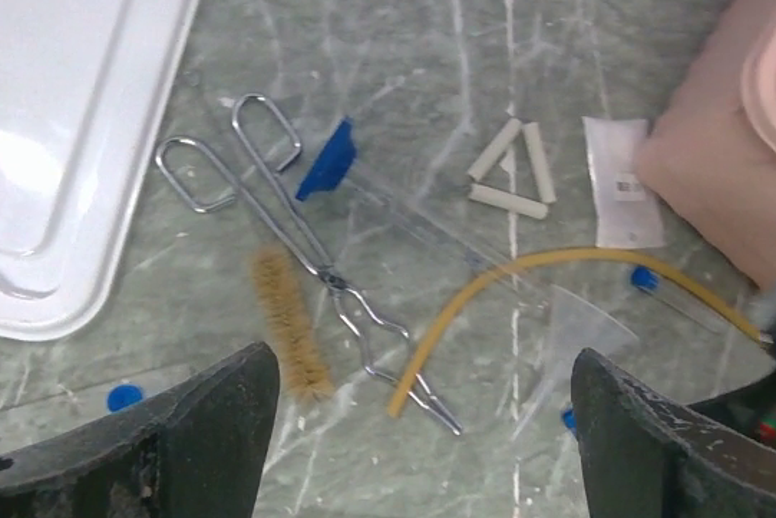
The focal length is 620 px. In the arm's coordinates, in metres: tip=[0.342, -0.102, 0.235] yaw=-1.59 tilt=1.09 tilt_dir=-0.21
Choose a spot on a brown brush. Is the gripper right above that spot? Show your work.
Brown brush: pixel (278, 293)
Going straight down, the gripper lands at: (309, 372)
Offset right in the image: about -0.018 m
Offset up in the image: about 0.044 m
Image right, in the arm's axes = (cos(yaw), sin(yaw)) = (cos(-1.59), sin(-1.59)) = (-0.019, -1.000)
Image up, in the arm's axes = (-sin(yaw), cos(yaw)) = (1.000, -0.019)
Move = offset right * image right + offset up * image up = -0.018 * (-0.019, -1.000) + 0.044 * (1.000, -0.019) = (0.044, 0.017) m
Goal = tip + move = (0.342, -0.102) + (0.044, 0.017) = (0.386, -0.085) m
Distance to move = sqrt(0.044^2 + 0.017^2) = 0.047 m
Lined up (within 0.02 m)? 0.047 >= 0.02, so no
